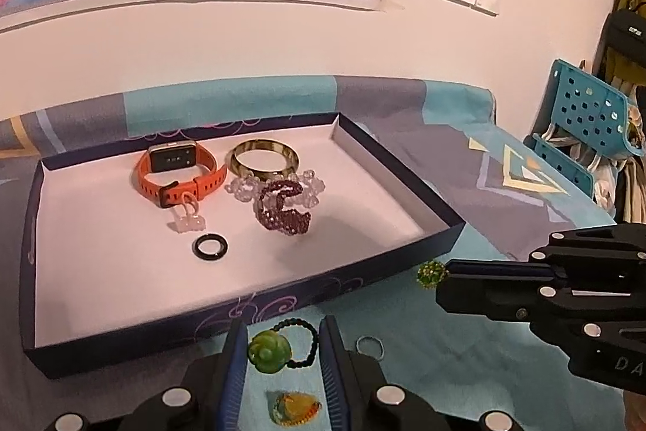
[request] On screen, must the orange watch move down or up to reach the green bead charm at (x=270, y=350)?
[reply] down
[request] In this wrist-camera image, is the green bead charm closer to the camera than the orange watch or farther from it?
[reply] closer
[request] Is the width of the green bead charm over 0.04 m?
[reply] No.
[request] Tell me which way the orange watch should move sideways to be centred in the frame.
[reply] right
